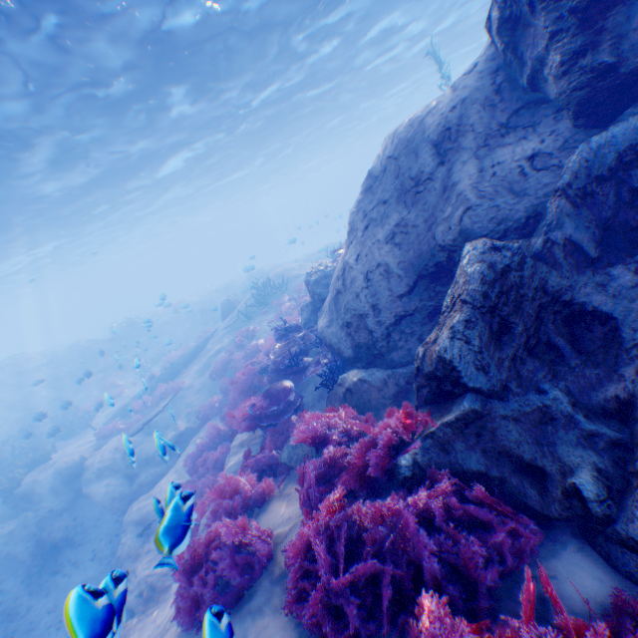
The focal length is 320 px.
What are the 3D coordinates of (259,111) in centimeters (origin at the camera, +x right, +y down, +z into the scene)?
(-388, -1358, 2084)

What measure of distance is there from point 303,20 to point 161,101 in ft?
23.4

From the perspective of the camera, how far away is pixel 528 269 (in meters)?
3.46

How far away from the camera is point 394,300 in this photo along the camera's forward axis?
612 centimetres

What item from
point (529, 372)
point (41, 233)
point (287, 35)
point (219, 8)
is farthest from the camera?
point (41, 233)

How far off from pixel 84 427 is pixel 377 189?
22107 mm

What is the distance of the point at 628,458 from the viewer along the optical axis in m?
2.77

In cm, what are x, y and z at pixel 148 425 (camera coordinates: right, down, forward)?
(-846, 525, 1579)

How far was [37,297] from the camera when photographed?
57.0 meters

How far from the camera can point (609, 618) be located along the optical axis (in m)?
2.17

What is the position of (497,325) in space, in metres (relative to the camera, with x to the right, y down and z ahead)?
(1.95, 0.07, 3.47)

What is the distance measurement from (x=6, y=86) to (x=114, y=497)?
14.6 m

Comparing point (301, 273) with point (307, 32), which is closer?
point (307, 32)

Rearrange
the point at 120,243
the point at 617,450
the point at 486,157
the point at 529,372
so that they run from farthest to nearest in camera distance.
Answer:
the point at 120,243, the point at 486,157, the point at 529,372, the point at 617,450

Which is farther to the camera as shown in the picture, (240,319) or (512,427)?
(240,319)

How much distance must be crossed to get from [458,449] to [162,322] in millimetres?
32760

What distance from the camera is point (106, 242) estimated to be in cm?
3859

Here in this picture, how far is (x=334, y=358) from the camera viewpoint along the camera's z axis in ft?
24.3

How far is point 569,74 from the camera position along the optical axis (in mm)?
3824

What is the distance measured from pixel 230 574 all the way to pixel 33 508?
602 inches

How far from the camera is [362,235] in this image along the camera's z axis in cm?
687

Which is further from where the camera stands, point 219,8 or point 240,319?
point 240,319

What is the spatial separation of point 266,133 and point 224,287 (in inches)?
563
